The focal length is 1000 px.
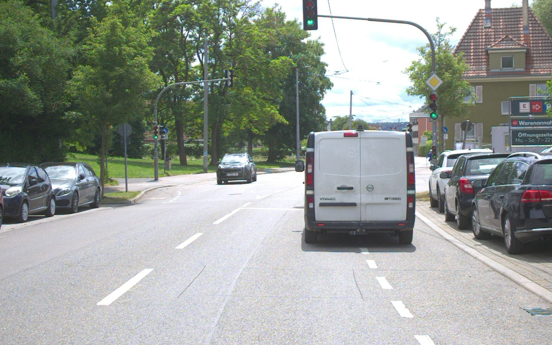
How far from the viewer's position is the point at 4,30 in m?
33.8

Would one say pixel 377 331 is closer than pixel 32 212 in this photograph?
Yes

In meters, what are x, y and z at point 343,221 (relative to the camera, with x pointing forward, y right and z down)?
(16.15, 1.10, 0.79)

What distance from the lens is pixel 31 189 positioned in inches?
981

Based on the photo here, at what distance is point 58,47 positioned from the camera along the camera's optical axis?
34.3 m

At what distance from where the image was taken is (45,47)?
34.2m

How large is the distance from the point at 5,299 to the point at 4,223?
1227 centimetres

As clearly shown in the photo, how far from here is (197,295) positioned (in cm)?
1083

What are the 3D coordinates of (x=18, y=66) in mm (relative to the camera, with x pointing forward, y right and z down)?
(33566, -8663, -3540)

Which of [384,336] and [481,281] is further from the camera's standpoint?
[481,281]

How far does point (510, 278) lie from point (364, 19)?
66.0ft

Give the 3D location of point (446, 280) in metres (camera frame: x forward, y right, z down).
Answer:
(12.41, 2.12, 1.33)

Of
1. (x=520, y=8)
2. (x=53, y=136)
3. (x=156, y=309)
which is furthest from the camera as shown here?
(x=520, y=8)

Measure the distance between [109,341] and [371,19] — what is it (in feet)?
81.3

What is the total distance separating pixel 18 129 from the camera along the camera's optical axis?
120 feet

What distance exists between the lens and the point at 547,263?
13837mm

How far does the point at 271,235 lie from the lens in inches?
733

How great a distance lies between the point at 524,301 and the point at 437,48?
2439cm

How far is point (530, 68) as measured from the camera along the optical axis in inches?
2876

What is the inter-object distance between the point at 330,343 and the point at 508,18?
7234 cm

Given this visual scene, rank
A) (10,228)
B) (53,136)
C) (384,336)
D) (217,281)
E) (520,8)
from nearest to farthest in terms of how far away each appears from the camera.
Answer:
(384,336) < (217,281) < (10,228) < (53,136) < (520,8)

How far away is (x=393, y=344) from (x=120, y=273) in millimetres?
5384

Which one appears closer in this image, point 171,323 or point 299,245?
point 171,323
